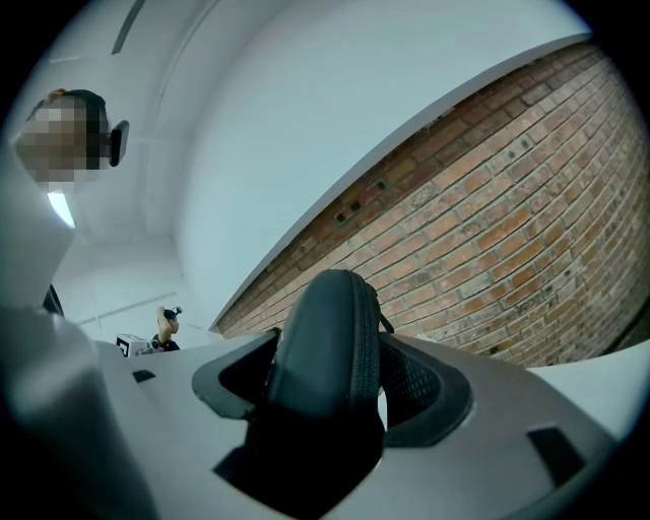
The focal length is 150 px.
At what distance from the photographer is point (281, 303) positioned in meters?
0.91

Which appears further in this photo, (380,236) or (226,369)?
(380,236)

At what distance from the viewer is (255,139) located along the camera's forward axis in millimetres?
591

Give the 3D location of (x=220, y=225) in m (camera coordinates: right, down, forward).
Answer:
(-0.680, -0.217, 0.879)

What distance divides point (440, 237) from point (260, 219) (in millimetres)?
714

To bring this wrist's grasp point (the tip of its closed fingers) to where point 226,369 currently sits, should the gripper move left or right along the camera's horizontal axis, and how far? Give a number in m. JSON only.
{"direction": "left", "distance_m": 0.035}

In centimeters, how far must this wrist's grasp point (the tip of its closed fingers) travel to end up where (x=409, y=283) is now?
51.3

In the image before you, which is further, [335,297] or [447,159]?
[447,159]

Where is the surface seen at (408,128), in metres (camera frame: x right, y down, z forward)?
(0.238, -0.373, 0.327)

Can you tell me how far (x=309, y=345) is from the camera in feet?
0.26

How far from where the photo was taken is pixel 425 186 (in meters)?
0.43

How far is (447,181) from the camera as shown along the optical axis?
387mm

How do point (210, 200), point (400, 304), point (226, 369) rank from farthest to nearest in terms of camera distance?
point (210, 200)
point (400, 304)
point (226, 369)

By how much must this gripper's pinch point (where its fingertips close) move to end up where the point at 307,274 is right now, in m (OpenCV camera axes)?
(-0.082, 0.024, 0.649)

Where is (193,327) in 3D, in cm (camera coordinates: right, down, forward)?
(-185.6, 96.4, 166.7)

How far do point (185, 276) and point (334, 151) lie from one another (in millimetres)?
2661

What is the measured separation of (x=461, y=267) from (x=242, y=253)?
0.98 metres

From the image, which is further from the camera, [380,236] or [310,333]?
[380,236]

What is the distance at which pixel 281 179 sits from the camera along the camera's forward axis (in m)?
0.55

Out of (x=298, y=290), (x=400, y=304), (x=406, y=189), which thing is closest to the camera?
(x=406, y=189)

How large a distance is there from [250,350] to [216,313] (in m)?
1.63

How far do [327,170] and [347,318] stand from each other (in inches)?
18.91

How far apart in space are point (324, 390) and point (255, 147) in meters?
0.86

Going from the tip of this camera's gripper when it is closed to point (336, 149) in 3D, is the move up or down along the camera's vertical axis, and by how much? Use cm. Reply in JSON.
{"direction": "up", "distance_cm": 39.2}

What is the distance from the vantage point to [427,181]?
420mm

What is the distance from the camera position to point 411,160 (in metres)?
0.43

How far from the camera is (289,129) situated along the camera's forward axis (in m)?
0.49
